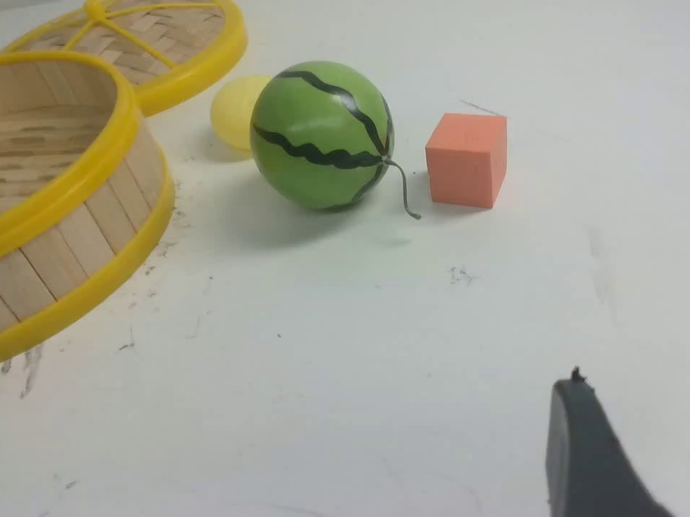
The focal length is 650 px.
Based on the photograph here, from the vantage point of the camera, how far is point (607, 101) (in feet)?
1.299

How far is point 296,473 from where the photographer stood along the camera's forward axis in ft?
0.818

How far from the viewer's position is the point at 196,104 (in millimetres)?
500

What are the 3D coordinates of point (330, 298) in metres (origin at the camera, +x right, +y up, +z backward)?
(-0.007, -0.019, -0.317)

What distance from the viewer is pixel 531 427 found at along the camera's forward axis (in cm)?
24.3

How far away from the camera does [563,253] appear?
30.8 centimetres

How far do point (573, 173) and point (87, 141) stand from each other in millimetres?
290

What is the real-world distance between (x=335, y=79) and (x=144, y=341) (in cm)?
15.9

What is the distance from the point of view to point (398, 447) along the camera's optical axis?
9.78 inches

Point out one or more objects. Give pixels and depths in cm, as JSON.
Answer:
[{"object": "watermelon ball", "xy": [321, 136], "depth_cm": 32.1}, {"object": "basket", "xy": [60, 273], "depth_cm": 32.6}]

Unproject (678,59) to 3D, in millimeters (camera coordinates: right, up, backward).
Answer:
(217, 129, -415)

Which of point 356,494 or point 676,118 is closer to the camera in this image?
point 356,494

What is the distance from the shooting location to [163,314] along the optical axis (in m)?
0.334

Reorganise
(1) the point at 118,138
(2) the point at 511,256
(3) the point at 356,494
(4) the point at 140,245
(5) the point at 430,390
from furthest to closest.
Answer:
(4) the point at 140,245, (1) the point at 118,138, (2) the point at 511,256, (5) the point at 430,390, (3) the point at 356,494

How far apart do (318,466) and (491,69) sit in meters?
0.317

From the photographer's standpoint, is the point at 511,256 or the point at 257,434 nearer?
the point at 257,434

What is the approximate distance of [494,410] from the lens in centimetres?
25.2

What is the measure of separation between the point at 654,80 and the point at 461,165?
16.4 centimetres
